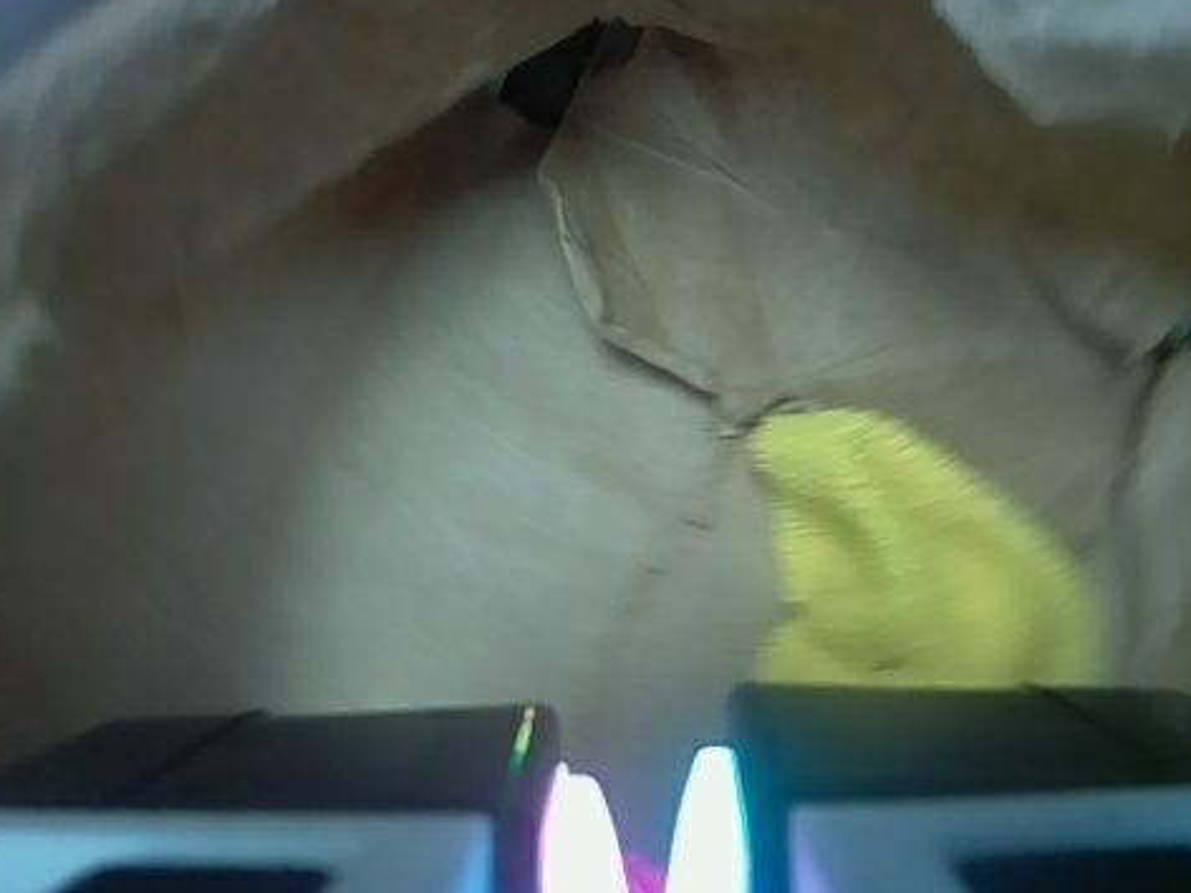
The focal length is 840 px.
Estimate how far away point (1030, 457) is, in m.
0.183
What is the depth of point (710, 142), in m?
0.192
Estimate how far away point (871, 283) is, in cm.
19.5
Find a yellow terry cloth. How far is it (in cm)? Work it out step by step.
Pixel: (917, 576)
Edge pixels: (775, 548), (1063, 548)
Apparent size = 1063 − 775 = 288 px
True size ≈ 5.6 cm
Depth = focal length × true size ÷ apparent size = 840 × 5.6 ÷ 288 = 16.3 cm
